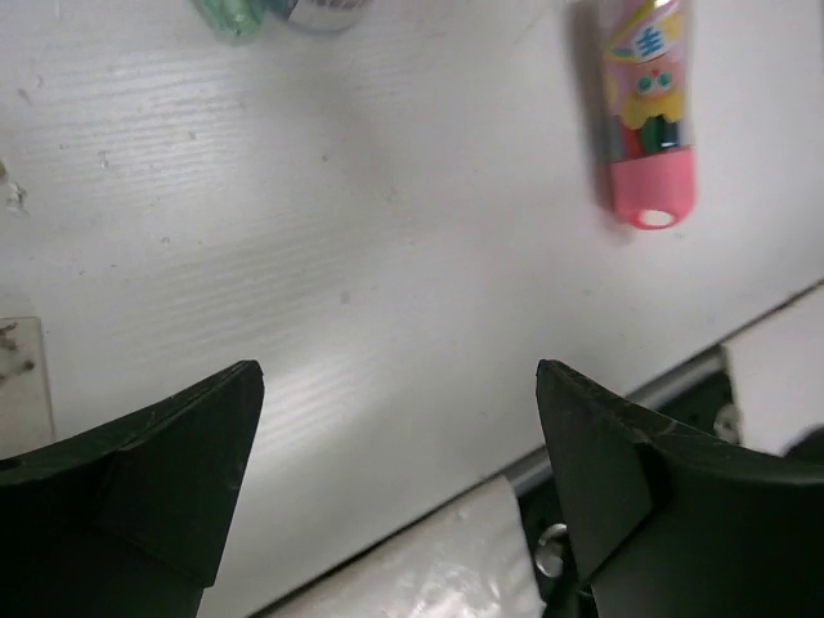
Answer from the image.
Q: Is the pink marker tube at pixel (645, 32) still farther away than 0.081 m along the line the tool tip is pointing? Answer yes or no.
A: yes
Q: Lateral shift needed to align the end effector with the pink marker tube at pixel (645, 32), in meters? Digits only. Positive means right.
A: 0.122
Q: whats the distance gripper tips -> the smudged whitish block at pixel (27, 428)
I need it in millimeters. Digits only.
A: 123
